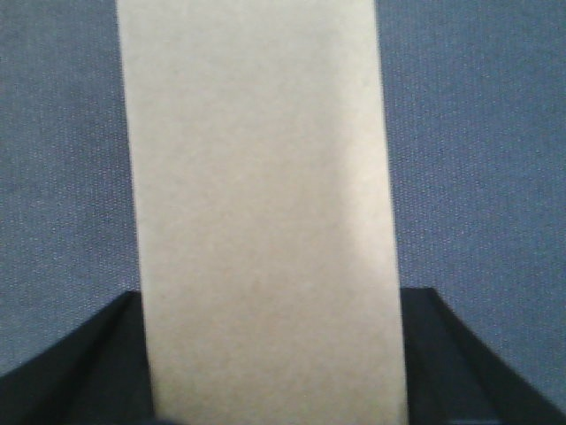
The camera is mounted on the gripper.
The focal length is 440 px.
> Along the viewing direction, how far away is the box at (262, 212), in cm?
7.8
> The box at (262, 212) from the spot at pixel (274, 188), distance, in cm?
0.5
> Straight-line distance, the spot at pixel (443, 34) to the spot at pixel (57, 248), in cm?
24.0
> How much distance separates the camera from the spot at pixel (23, 312), in cm?
24.0
